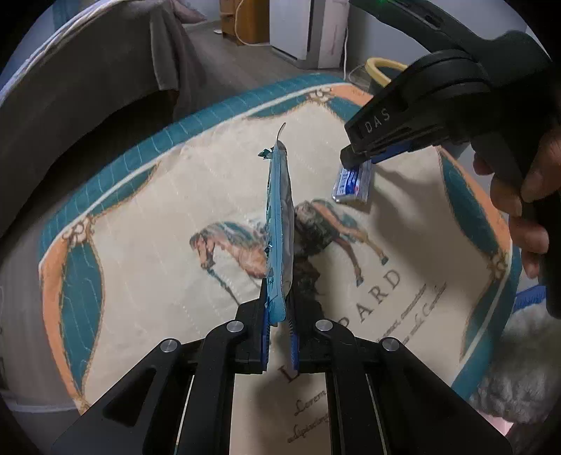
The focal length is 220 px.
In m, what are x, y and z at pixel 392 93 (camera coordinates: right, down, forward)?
(0.045, -0.055, 0.067)

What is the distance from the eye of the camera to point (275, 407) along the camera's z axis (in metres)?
0.10

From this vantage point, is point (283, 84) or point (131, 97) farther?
point (131, 97)

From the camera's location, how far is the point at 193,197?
0.573ft

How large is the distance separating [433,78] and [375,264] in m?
0.13

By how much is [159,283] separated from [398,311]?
0.590ft

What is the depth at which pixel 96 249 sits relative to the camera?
14.5 centimetres

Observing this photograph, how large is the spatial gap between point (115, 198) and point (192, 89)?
56.5 cm

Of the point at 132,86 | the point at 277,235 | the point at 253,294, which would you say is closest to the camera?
the point at 277,235

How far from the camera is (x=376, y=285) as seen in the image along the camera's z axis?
0.14m

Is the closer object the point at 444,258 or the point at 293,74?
the point at 444,258

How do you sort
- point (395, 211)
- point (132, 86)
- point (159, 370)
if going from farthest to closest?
point (132, 86) → point (395, 211) → point (159, 370)

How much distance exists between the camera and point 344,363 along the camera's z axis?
0.177 feet

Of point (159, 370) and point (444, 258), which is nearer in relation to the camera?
point (159, 370)

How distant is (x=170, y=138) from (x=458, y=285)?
32.0 cm

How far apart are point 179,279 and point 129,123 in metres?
0.82

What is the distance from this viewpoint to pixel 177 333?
12.4 centimetres

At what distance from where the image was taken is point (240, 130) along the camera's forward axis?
0.21 meters

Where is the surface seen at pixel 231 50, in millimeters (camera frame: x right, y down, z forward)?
(-317, -1140, 1011)

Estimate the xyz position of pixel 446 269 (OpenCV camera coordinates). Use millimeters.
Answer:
(145, 36, 145)

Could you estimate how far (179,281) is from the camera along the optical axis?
0.468ft

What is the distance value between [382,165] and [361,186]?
0.178 ft

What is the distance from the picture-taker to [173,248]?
0.504ft
